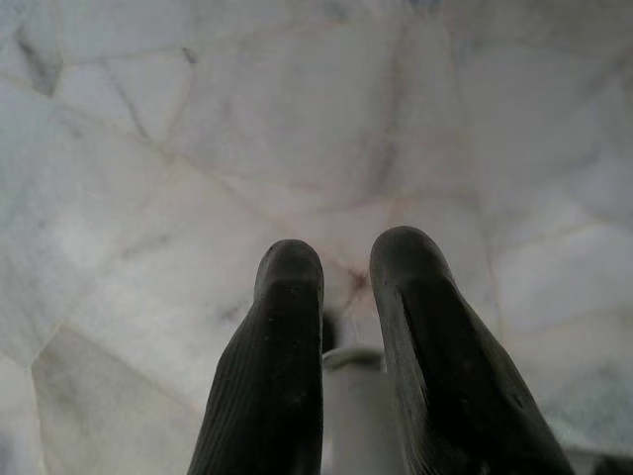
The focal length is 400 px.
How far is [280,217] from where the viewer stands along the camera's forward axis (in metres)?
0.67

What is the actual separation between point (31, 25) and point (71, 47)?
0.245 ft

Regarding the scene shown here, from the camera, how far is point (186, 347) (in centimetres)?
65.2

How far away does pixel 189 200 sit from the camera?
66.4 cm

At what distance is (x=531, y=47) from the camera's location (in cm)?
76.6

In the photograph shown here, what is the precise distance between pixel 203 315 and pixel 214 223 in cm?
15.0

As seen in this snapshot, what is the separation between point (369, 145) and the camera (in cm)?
67.6

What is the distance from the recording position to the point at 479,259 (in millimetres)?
674

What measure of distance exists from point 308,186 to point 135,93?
1.062 ft

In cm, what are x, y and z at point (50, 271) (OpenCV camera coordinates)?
(-43.0, 5.8, 65.2)

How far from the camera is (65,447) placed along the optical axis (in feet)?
2.09

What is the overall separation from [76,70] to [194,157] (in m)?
0.24

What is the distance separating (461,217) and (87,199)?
2.018 ft

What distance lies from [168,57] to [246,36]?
13.5 cm

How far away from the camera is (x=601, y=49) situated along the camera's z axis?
0.85 meters

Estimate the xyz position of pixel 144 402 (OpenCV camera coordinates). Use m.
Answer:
(-0.276, 0.266, 0.645)

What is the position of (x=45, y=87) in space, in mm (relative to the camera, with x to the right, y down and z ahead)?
(-448, -243, 668)

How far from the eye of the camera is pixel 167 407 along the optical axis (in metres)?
0.65
